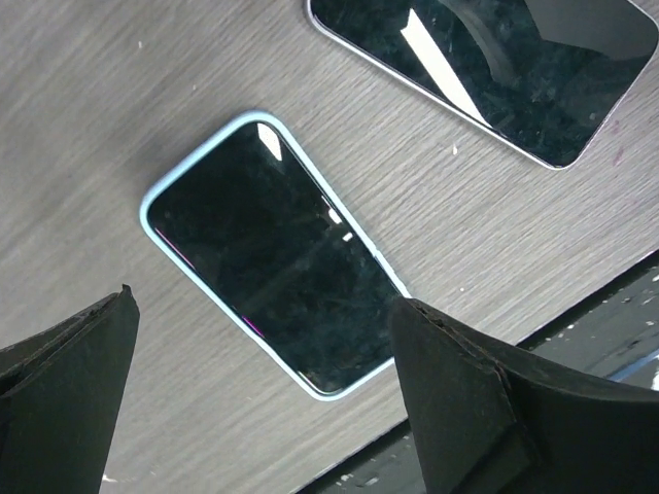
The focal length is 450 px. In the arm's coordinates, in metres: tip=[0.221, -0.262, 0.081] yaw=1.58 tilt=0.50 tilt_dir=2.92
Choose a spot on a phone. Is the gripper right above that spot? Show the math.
Phone: at (248, 220)
Where the gripper would land: (250, 239)
Error right in the picture ≈ -0.001 m
Error up in the picture ≈ 0.009 m
Picture right, in the arm's axes = (cos(yaw), sin(yaw)) = (cos(1.58), sin(1.58)) = (-0.009, 1.000)
Picture up, in the arm's axes = (-sin(yaw), cos(yaw)) = (-1.000, -0.009)
Move = error right * picture right + error up * picture up = -0.001 * (-0.009, 1.000) + 0.009 * (-1.000, -0.009) = (-0.009, -0.001) m
Goal = tip + move = (0.221, -0.262) + (-0.009, -0.001) = (0.212, -0.263) m
Length of the move = sqrt((-0.009)^2 + (-0.001)^2) = 0.009 m
Lined up (within 0.02 m)? 0.009 < 0.02, so yes
